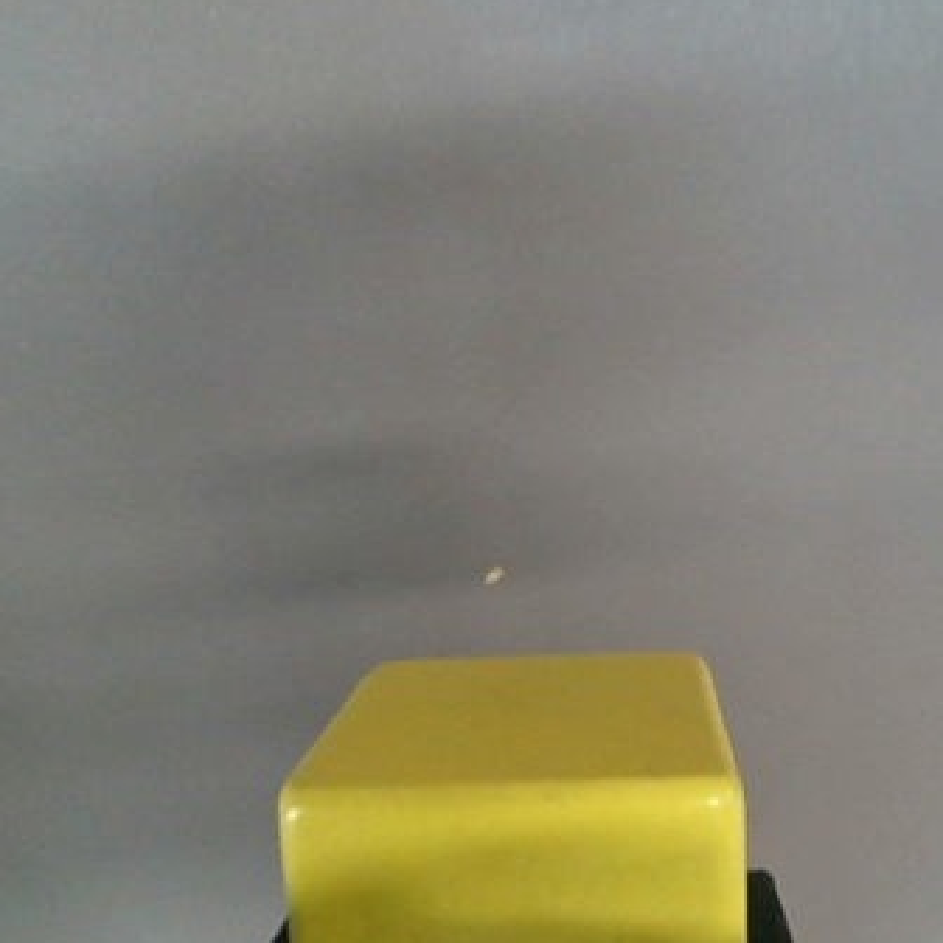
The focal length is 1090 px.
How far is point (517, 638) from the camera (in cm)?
38.7
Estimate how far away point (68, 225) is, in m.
0.336
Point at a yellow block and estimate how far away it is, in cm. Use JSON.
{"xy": [515, 829], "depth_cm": 11.6}
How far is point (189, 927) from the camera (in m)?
0.454
